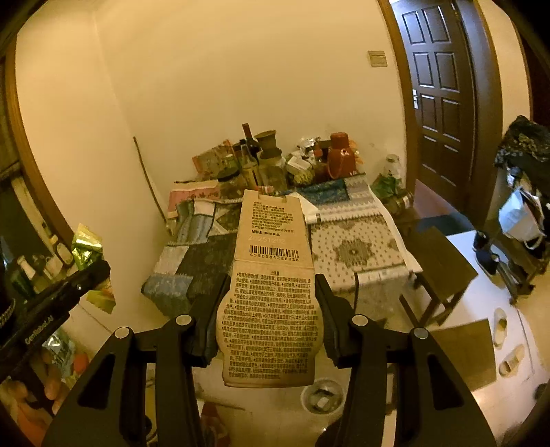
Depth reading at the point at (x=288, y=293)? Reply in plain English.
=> The z-distance from the camera to the point at (x=288, y=293) is 9.6 centimetres.
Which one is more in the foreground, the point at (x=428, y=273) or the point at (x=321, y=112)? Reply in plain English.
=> Of the point at (x=428, y=273) and the point at (x=321, y=112), the lower depth value goes to the point at (x=428, y=273).
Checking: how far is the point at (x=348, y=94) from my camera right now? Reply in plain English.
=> From where the picture was taken, the point at (x=348, y=94) is about 74.5 centimetres away.
